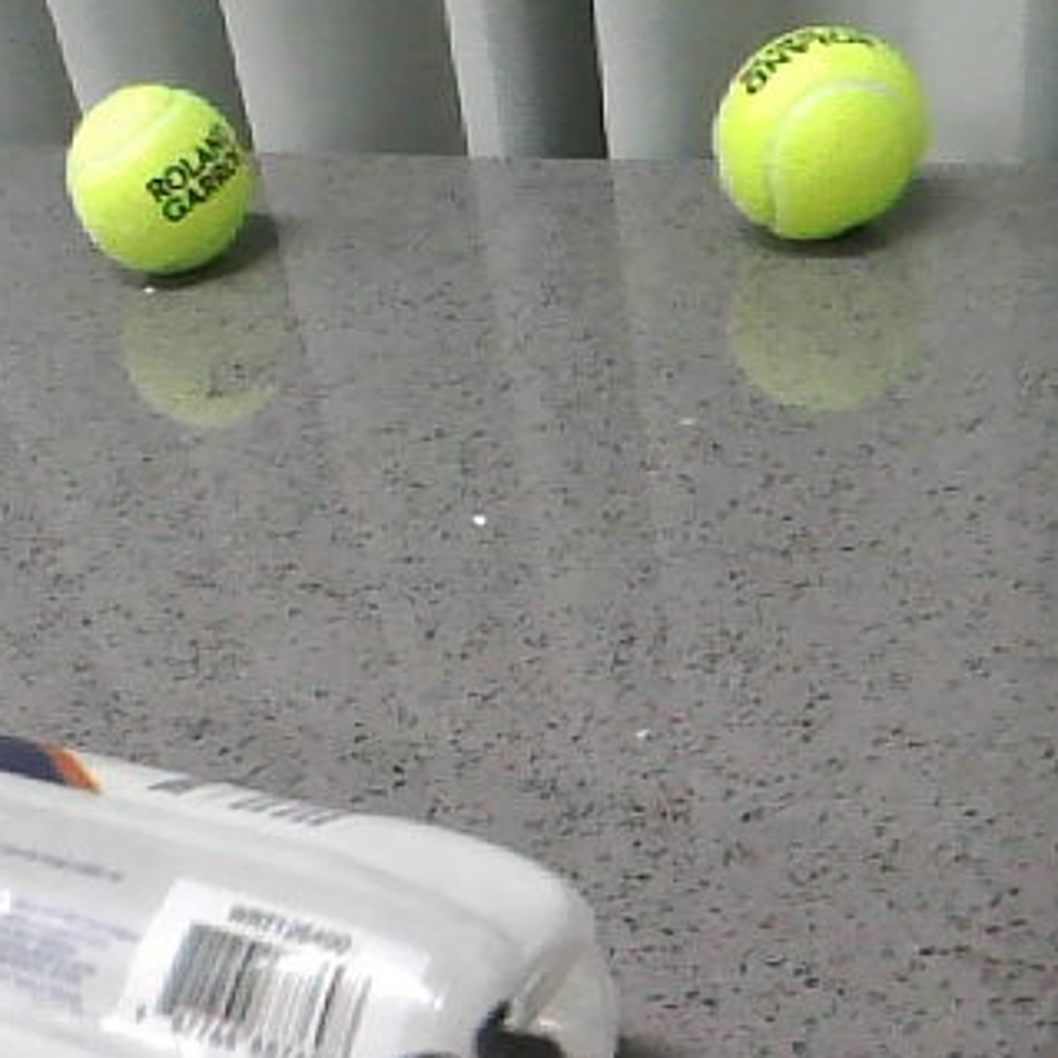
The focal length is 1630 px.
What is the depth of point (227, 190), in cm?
61.2
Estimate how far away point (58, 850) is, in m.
0.26
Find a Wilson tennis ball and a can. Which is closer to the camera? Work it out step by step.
Wilson tennis ball: at (817, 131), depth ≈ 51.3 cm
Can: at (117, 990), depth ≈ 24.2 cm
Comparison: 24.2 < 51.3
Closer: can
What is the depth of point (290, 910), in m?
0.24
